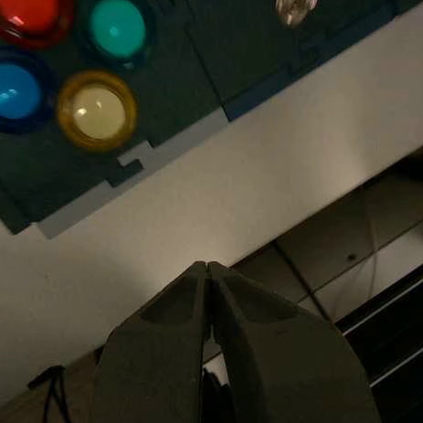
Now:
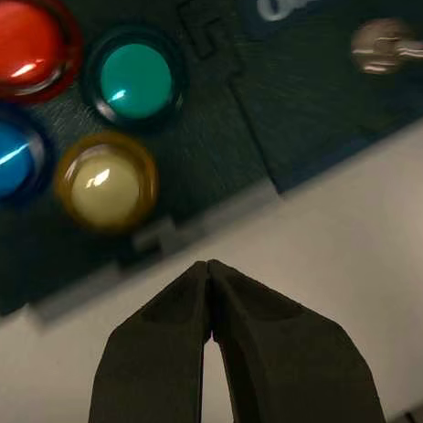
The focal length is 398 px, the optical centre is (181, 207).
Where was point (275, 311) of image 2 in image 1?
on the gripper
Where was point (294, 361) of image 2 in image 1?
on the gripper
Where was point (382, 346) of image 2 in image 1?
[257, 157]
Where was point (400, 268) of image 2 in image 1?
hidden
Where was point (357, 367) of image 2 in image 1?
on the gripper
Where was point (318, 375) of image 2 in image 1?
on the gripper
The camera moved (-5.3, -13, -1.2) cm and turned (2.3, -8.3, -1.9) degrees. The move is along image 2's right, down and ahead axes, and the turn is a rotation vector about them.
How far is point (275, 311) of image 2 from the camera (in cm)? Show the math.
Match in image 1: it moves with the camera, so can't triangulate
Depth by eye ≈ 9.6 cm
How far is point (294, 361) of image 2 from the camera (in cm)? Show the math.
Match in image 1: it moves with the camera, so can't triangulate
Depth by eye ≈ 7.5 cm
